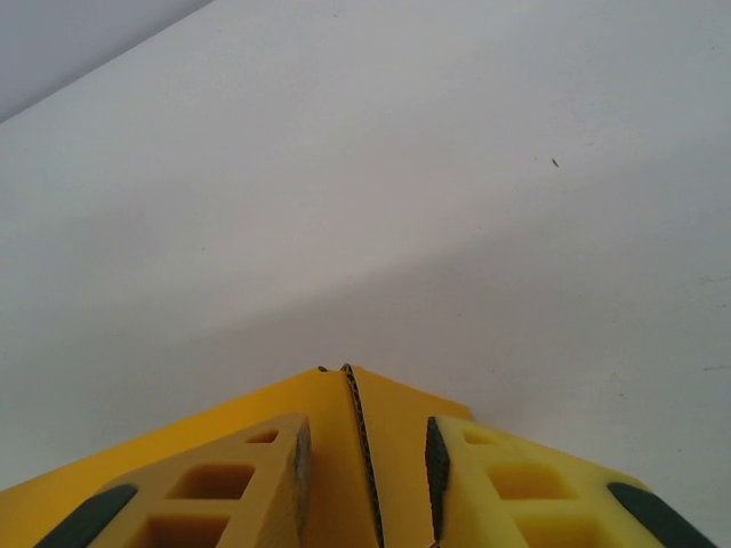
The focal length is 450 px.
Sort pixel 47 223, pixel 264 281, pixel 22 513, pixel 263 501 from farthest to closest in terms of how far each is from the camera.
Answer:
pixel 47 223
pixel 264 281
pixel 22 513
pixel 263 501

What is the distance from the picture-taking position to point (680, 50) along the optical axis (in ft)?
0.660

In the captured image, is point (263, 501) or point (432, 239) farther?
point (432, 239)

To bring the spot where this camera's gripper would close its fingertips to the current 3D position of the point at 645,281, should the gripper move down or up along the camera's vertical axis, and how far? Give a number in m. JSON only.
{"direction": "up", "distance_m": 0.033}

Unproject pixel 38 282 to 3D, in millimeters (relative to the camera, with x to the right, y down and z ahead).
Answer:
(-281, 8, 377)

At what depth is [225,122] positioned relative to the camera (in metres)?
0.340

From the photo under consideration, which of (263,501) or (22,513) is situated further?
(22,513)

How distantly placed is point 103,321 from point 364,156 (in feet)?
0.723

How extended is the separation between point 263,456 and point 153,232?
0.298m

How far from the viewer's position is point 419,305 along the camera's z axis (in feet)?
0.697

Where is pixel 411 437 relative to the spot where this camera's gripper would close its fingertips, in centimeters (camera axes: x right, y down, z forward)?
(1.1, 1.0, 2.9)

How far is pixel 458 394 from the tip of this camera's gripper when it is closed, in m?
0.104

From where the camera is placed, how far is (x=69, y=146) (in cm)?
44.7

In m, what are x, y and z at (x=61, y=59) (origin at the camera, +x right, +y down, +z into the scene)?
(-0.337, -0.234, 0.484)

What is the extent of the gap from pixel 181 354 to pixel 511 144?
0.222 m

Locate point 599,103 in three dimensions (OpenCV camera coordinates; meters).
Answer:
(0.109, -0.081, 0.209)

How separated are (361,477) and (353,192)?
0.189 metres

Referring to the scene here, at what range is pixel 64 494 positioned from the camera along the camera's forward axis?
0.141 metres

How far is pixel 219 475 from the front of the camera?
0.238 ft

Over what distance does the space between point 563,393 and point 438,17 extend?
0.236 metres

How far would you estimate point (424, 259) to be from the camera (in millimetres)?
220

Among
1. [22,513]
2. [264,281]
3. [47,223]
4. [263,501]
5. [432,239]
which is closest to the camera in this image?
[263,501]

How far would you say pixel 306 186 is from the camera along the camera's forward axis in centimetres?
27.5

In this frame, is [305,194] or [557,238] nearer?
[557,238]

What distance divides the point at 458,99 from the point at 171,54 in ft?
1.037

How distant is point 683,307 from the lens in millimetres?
164

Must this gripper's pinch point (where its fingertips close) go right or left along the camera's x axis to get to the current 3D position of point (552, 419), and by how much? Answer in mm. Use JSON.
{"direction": "right", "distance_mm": 70}
